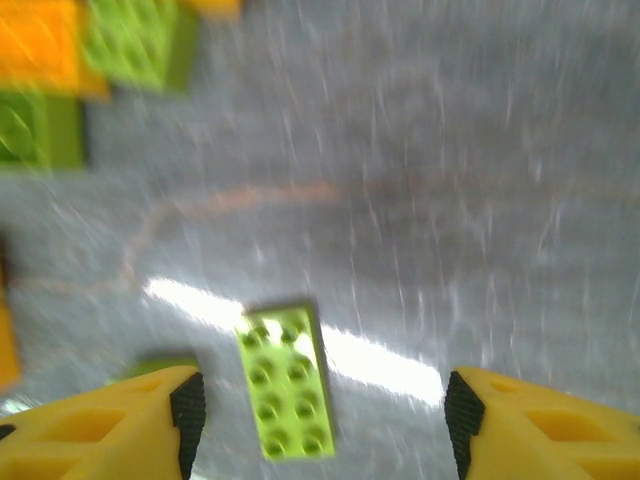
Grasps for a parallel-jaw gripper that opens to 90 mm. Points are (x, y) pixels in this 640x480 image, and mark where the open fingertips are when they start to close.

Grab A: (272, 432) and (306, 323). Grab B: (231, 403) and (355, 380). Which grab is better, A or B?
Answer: B

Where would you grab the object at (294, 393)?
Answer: [[230, 385], [351, 373]]

